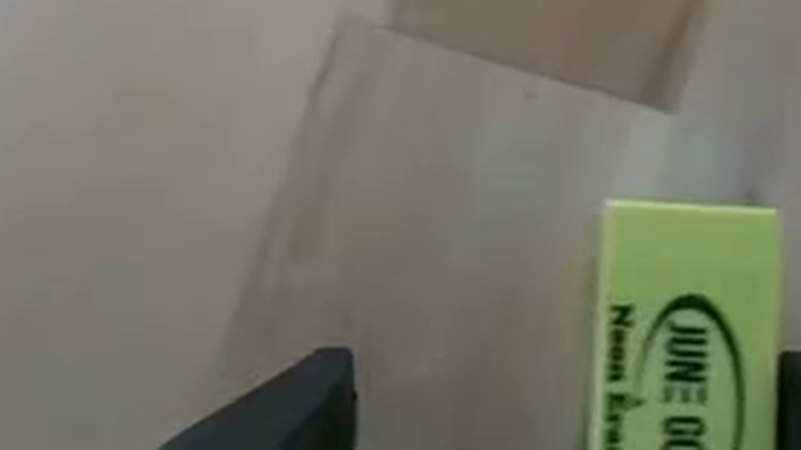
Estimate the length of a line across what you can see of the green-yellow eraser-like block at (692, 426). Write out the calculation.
True size ≈ 2.0 cm
Opposite edges: (589, 425), (772, 428)
Size in pixels = √((772 - 589)² + (428 - 425)²) = 183 px
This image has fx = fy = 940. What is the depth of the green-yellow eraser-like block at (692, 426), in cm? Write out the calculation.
Depth = focal length × true size / size in pixels = 940 × 2.0 / 183 = 10.3 cm
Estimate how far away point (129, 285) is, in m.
0.12
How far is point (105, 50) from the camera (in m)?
0.12
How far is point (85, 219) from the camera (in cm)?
11.6
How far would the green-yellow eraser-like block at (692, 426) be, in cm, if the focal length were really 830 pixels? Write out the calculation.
Depth = focal length × true size / size in pixels = 830 × 2.0 / 183 = 9.1 cm
